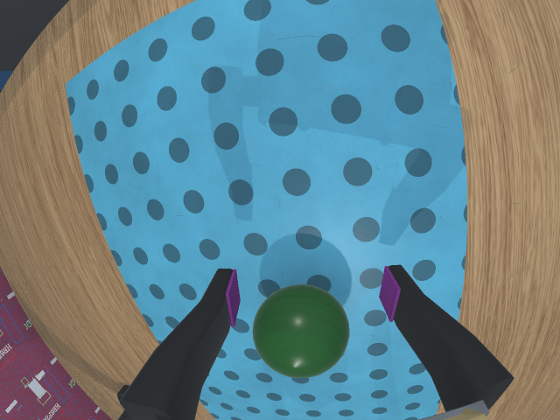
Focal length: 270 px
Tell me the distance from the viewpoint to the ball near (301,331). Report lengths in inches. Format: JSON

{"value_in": 4.9}

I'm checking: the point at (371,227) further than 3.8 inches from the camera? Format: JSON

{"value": true}

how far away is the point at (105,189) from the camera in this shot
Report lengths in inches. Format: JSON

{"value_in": 7.2}

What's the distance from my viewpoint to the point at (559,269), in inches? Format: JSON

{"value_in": 4.9}

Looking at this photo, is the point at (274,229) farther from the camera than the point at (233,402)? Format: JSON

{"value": false}

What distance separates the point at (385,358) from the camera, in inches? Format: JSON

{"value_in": 7.1}

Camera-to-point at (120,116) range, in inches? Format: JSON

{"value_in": 6.3}

